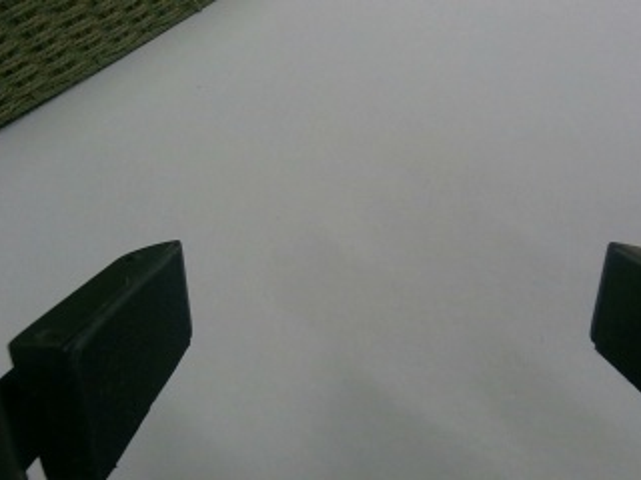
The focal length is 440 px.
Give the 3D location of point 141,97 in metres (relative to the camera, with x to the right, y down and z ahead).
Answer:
(-0.135, -0.109, 0.338)

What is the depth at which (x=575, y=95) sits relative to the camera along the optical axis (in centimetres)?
26.3

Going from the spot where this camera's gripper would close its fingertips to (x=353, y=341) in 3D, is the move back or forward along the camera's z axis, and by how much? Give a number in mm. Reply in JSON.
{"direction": "forward", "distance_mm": 95}

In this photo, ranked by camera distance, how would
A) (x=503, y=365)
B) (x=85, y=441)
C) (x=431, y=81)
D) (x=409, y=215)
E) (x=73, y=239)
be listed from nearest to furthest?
(x=85, y=441) < (x=503, y=365) < (x=409, y=215) < (x=73, y=239) < (x=431, y=81)

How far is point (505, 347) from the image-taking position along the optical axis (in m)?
0.191

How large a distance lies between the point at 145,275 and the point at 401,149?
21.3cm

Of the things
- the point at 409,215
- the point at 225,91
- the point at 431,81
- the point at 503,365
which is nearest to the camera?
the point at 503,365

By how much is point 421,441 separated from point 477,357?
44mm

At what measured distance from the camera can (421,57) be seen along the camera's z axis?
0.310 meters

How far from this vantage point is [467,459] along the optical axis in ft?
0.561

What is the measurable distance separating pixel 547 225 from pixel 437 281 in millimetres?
66

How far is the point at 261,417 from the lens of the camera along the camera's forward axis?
19.5 cm

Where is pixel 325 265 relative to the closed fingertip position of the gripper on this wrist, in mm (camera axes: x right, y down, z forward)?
(-13, 7, 120)

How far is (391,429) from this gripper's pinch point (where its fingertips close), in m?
0.104

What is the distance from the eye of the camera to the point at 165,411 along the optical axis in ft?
0.672

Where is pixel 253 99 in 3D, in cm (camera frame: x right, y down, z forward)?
(-4.7, -10.1, 31.6)

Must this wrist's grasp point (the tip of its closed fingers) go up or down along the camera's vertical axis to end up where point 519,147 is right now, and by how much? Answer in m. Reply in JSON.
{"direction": "up", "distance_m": 0.061}

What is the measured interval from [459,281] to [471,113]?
121 millimetres

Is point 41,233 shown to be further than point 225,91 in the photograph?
No

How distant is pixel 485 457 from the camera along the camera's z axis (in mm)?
170

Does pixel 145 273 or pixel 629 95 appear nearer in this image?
pixel 145 273

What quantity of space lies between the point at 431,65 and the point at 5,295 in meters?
0.304

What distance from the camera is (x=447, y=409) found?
0.182 m

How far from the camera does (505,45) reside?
0.300 m

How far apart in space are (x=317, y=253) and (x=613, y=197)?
0.161 meters

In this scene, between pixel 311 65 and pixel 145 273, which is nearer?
pixel 145 273

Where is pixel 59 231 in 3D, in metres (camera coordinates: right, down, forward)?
(-0.160, -0.006, 0.277)
